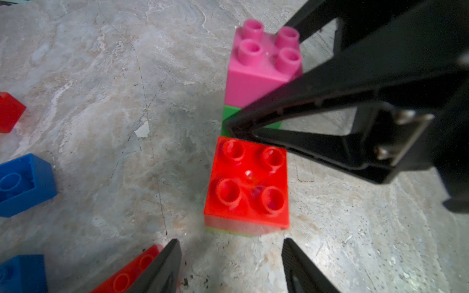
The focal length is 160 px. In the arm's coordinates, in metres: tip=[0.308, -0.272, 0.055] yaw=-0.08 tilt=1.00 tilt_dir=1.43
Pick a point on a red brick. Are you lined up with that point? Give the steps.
Red brick: pixel (247, 182)
Spot straight below the gripper: (226, 245)
Error right in the picture ≈ 0.005 m
Error up in the picture ≈ 0.023 m
Picture right, in the arm's axes = (cos(yaw), sin(yaw)) = (cos(-0.08), sin(-0.08)) = (0.997, -0.080)
Picture up, in the arm's axes = (-sin(yaw), cos(yaw)) = (0.080, 0.997)
Move = error right × picture right + error up × picture up = 0.005 × (0.997, -0.080) + 0.023 × (0.080, 0.997) = (0.007, 0.023) m
New position = tip + move = (0.308, -0.272) + (0.007, 0.023) = (0.315, -0.249) m
Length of the move = √(0.007² + 0.023²) = 0.024 m
Lined up (within 0.02 m)? 0.024 ≥ 0.02, so no
